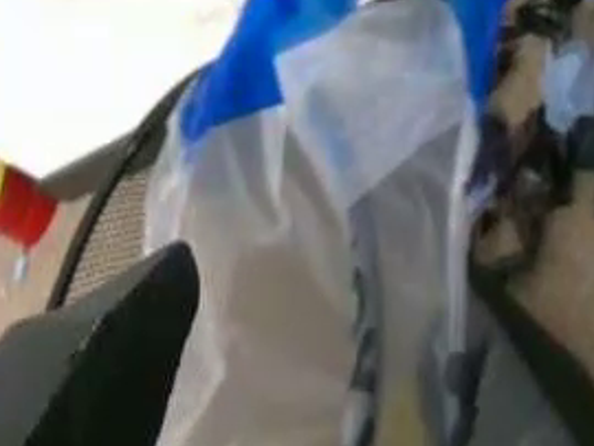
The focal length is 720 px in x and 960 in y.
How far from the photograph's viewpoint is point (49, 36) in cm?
74.8

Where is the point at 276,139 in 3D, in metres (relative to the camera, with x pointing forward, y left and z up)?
(0.243, 0.006, 0.021)

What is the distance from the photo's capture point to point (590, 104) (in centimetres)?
48.0

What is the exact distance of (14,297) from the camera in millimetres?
1094

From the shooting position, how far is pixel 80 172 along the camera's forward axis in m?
0.980

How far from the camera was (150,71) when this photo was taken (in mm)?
766

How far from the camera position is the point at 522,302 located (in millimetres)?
485

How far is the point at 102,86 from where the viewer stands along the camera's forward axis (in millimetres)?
805

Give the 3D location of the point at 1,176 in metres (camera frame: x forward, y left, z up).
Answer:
(1.036, 0.389, 0.045)

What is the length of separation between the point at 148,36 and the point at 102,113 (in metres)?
0.163

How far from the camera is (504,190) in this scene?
1.694ft

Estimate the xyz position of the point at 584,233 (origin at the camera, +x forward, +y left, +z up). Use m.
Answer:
(0.462, -0.196, -0.006)

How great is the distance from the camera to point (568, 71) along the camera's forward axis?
498 millimetres
